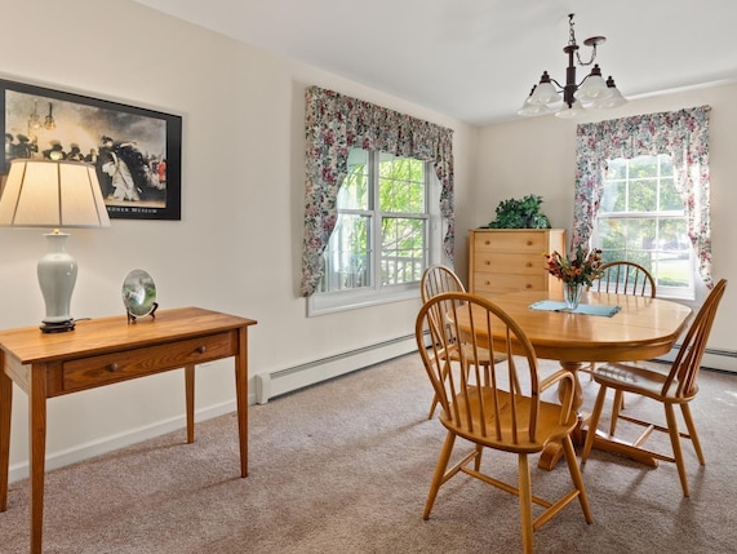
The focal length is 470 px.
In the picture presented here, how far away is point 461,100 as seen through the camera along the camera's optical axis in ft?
13.7

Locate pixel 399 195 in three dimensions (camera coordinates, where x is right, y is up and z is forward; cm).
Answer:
(29, 76, 433)

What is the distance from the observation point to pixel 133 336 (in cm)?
184

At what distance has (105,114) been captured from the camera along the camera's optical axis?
231cm

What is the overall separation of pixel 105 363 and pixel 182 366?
11.9 inches

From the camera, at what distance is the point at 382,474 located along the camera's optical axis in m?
2.20

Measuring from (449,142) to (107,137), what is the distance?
126 inches

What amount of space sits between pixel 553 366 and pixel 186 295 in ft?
9.92

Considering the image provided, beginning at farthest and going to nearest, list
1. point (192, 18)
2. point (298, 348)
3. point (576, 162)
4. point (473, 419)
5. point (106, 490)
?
point (576, 162) → point (298, 348) → point (192, 18) → point (106, 490) → point (473, 419)

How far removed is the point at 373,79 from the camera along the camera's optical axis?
3618 mm

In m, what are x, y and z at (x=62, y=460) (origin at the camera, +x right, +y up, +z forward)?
(-1.47, -0.88, 2.26)

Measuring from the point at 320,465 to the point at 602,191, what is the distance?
11.8ft

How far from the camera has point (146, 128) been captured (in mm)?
2464

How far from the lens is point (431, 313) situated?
216 centimetres

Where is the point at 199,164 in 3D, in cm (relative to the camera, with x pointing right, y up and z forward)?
(-100, 66, 273)

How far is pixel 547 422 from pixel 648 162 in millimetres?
3480

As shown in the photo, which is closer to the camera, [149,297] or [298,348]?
[149,297]

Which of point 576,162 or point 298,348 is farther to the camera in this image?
point 576,162

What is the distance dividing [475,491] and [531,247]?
9.00ft

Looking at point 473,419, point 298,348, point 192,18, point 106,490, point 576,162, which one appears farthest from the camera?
point 576,162

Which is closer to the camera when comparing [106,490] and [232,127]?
[106,490]

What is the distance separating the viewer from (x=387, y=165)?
4.17m

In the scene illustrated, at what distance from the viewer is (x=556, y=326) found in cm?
201
